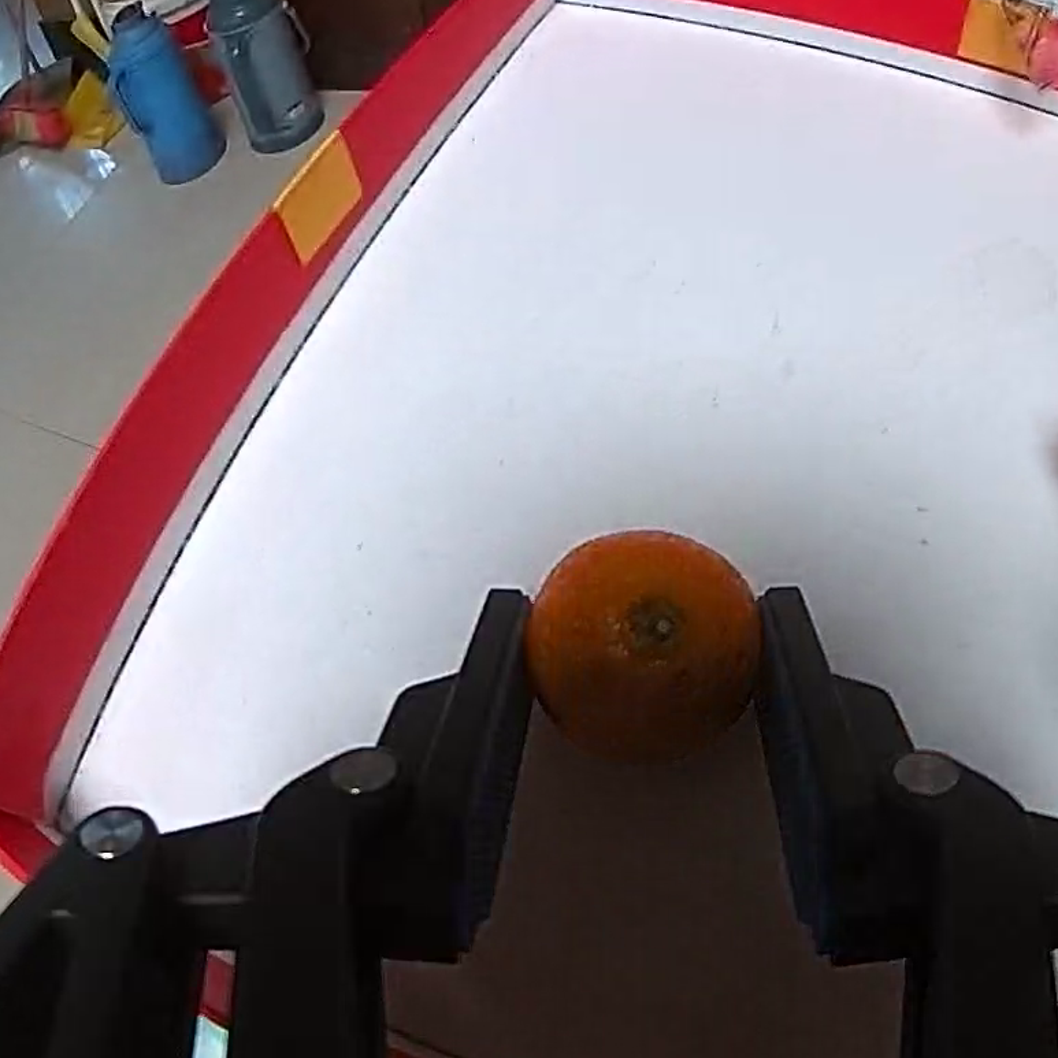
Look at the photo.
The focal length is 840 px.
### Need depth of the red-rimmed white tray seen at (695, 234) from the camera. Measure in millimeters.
174 mm

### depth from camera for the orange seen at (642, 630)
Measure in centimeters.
9.7 cm

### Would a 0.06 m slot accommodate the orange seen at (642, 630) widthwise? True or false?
true

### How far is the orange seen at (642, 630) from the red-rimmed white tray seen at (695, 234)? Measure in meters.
0.100 m

